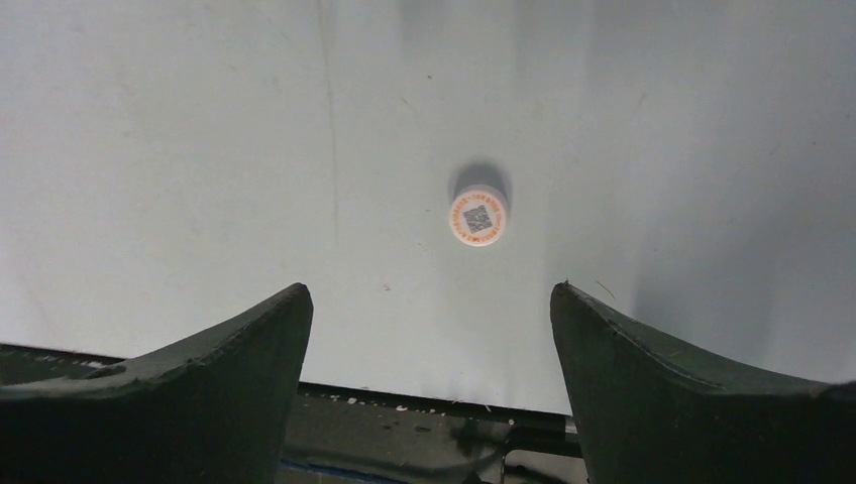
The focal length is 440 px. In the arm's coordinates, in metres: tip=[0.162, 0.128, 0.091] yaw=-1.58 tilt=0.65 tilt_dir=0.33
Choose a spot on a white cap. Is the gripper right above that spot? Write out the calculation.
White cap: at (479, 207)
Where the gripper would land: (468, 237)
Gap right in the picture ~ 0.006 m
Gap up in the picture ~ 0.016 m
Picture right, in the arm's axes = (cos(yaw), sin(yaw)) = (cos(-1.58), sin(-1.58)) = (-0.009, -1.000)
Picture up, in the arm's axes = (-sin(yaw), cos(yaw)) = (1.000, -0.009)
Move = gap right * picture right + gap up * picture up = 0.006 * (-0.009, -1.000) + 0.016 * (1.000, -0.009) = (0.016, -0.006) m
Target = tip + move = (0.162, 0.128) + (0.016, -0.006) = (0.178, 0.122) m
Length of the move = sqrt(0.016**2 + (-0.006)**2) = 0.017 m
Lined up (within 0.02 m)? 0.017 < 0.02, so yes
